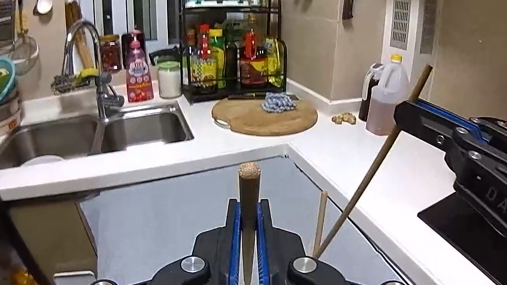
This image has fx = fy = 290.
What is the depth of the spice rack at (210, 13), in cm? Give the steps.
Physical span ≈ 42.0 cm
Opposite edges: (179, 48), (285, 44)
Apparent span = sqrt((285 - 179)^2 + (48 - 44)^2) = 106 px
Distance from the camera = focal length * physical span / apparent span = 290 * 42.0 / 106 = 114.9 cm
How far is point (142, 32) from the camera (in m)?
1.070
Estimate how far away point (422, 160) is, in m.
0.706
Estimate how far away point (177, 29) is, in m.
1.192
